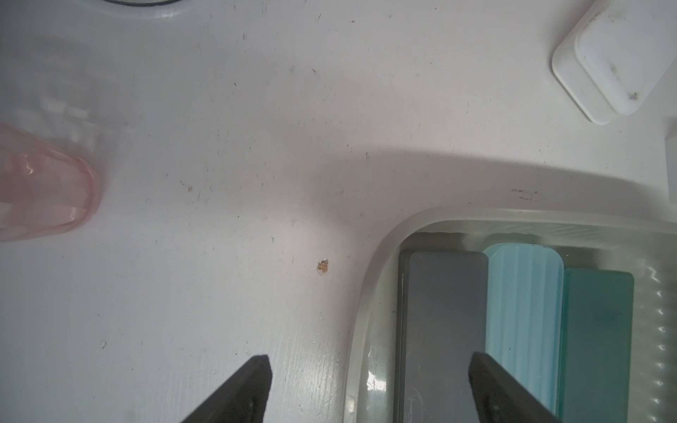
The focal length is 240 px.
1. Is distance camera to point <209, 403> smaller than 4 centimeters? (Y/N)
N.
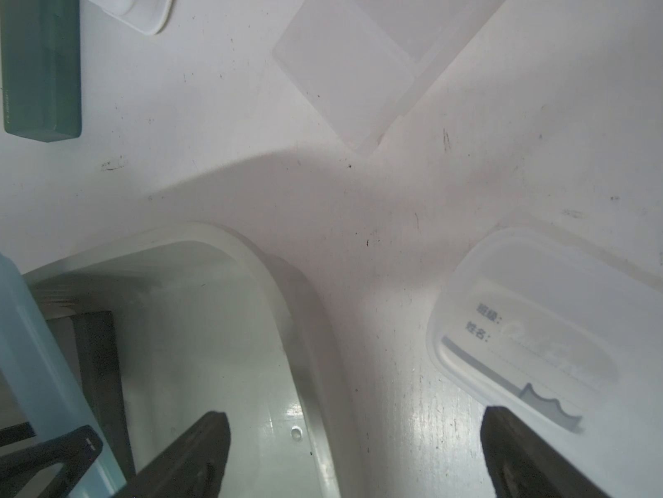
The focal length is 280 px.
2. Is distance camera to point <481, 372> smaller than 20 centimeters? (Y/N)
Y.
